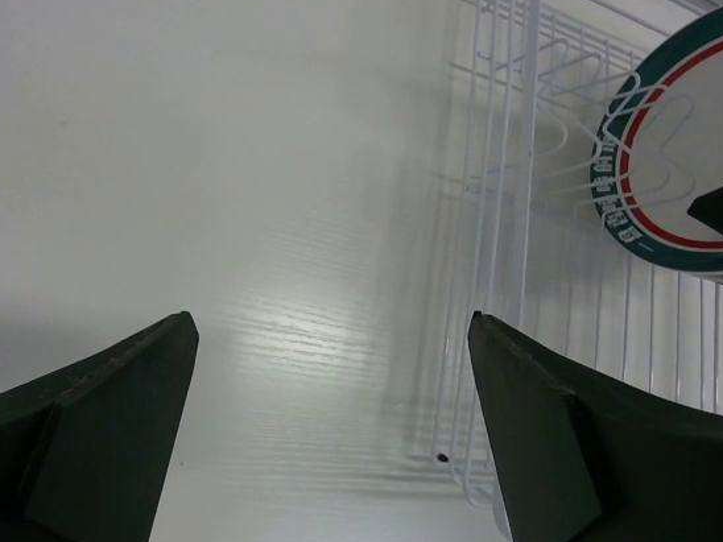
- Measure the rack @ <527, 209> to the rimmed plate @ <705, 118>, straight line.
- Straight line: 13.2 cm.
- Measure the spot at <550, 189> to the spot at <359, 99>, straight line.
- Straight line: 17.9 cm.
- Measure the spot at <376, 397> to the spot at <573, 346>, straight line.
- Straight line: 17.7 cm.
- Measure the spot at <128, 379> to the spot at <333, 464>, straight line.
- Straight line: 25.1 cm.
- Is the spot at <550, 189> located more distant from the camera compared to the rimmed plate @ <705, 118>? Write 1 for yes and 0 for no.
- 1
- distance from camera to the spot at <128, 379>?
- Estimated at 10.6 cm.
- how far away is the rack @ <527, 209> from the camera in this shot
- About 41.7 cm from the camera.
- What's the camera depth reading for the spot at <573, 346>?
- I'd estimate 42.1 cm.
